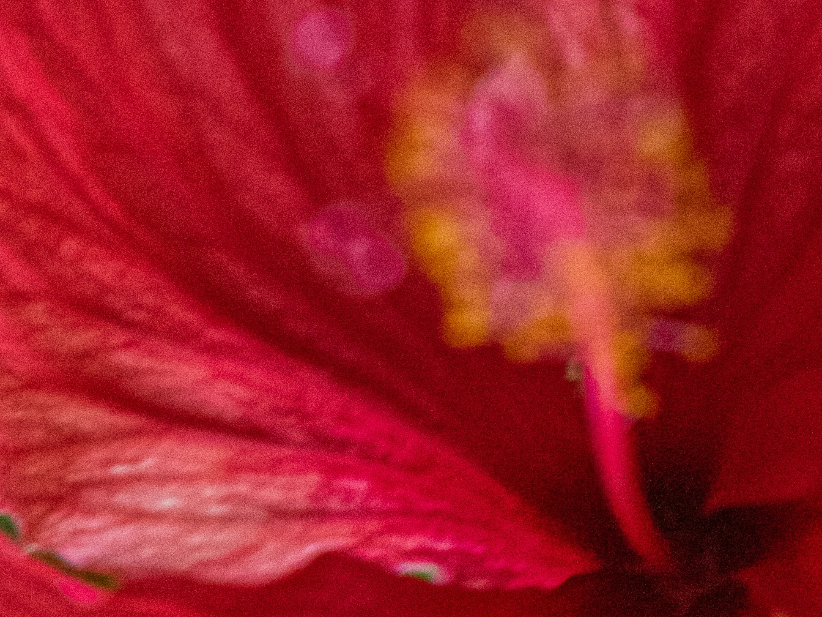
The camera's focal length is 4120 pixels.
I want to know how far the red hibiscus flower at [716, 471] is from the flower center at [566, 224]. Use centimeters.
2.1 centimeters
how far away is the flower center at [566, 224] from the camera in this shot
Use centimeters.
20.8 centimeters
What depth would a depth sensor at the camera report for the red hibiscus flower at [716, 471]? Use centimeters.
22.4 centimeters
How far do you reckon the spot at [175, 311] is from the spot at [323, 562]? Use centimeters.
1.6 centimeters
Camera distance of the spot at [726, 246]? Use centimeters.
21.5 centimeters
